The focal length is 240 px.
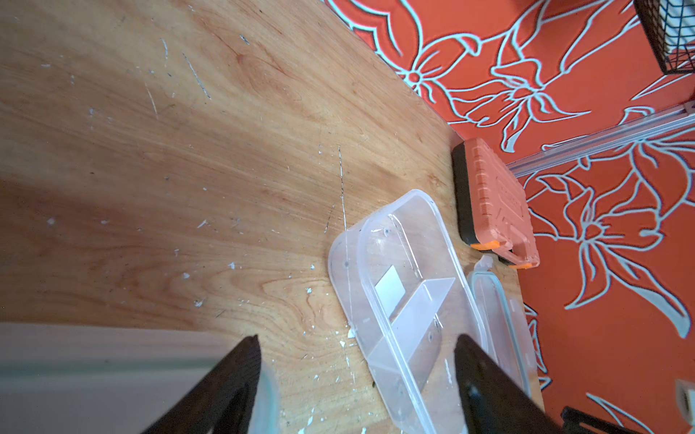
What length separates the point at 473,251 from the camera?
44.9 centimetres

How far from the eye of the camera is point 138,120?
0.15 meters

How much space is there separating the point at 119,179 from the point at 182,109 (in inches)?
2.40

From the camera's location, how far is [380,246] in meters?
0.28

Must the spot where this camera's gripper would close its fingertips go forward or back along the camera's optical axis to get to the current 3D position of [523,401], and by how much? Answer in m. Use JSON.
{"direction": "back", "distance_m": 0.033}

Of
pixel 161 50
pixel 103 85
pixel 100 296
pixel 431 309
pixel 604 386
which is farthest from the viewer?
pixel 604 386

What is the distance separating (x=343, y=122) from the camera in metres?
0.29

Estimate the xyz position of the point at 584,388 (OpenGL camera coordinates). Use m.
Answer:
(0.510, -0.367, -0.532)

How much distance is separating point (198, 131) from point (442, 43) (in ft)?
1.32

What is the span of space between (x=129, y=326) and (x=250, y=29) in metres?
0.24

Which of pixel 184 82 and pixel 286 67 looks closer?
pixel 184 82

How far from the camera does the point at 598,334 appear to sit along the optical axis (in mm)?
533

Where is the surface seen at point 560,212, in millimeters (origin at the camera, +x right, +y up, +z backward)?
(542, -6, -631)

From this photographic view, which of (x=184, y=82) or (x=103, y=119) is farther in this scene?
(x=184, y=82)

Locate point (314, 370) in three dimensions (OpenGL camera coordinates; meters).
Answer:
(-0.029, -0.118, -0.191)

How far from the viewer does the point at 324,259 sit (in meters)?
0.22

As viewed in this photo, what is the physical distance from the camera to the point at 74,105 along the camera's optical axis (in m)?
0.13

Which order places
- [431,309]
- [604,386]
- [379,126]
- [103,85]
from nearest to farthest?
[103,85], [431,309], [379,126], [604,386]

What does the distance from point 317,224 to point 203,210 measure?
0.304 feet

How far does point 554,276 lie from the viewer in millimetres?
611

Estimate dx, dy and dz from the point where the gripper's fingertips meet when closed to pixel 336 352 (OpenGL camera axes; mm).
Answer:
(-13, -63, -112)

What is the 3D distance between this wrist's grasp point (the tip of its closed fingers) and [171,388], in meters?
0.11

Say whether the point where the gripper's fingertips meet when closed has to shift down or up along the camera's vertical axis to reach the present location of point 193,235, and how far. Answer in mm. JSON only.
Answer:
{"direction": "up", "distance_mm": 35}

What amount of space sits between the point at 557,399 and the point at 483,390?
0.75 meters

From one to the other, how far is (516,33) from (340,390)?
519mm

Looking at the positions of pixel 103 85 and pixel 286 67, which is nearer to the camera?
pixel 103 85

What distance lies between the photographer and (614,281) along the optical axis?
1.742ft
